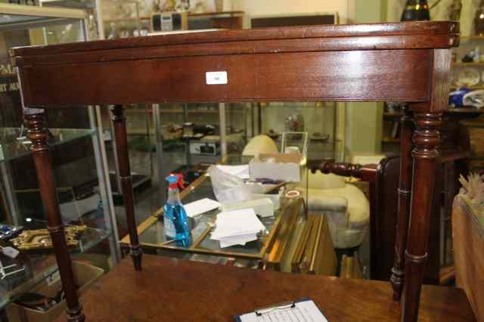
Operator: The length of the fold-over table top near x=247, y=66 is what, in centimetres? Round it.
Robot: Roughly 96 cm at its longest.
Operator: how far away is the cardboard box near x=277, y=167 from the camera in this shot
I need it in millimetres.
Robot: 2405 mm, roughly.
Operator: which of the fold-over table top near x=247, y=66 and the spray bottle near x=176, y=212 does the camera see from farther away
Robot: The spray bottle sits farther back.
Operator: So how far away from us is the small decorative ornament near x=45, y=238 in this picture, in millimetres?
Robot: 1991 mm.
